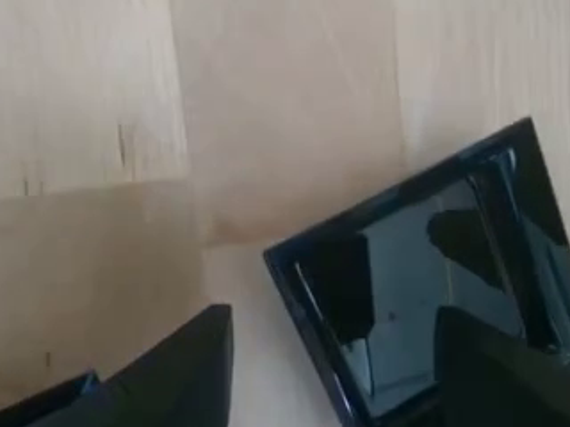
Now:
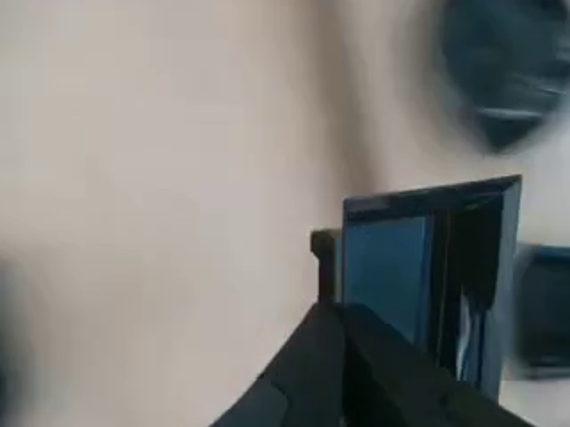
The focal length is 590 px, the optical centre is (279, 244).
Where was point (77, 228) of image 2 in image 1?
out of view
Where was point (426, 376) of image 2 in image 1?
on the gripper
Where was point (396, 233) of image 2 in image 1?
moved
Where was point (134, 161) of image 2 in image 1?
out of view
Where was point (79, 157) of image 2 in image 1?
out of view
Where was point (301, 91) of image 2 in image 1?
out of view
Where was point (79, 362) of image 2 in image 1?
out of view
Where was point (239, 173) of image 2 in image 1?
out of view
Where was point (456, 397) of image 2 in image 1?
on the gripper
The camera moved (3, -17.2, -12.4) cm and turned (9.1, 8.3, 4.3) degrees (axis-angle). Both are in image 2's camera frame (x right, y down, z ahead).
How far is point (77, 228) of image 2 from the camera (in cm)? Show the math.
Same point in image 1: out of view, so can't triangulate
Depth by eye ~ 23.3 cm
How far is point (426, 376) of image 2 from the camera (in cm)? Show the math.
Same point in image 1: it moves with the camera, so can't triangulate
Depth by eye ~ 7.7 cm
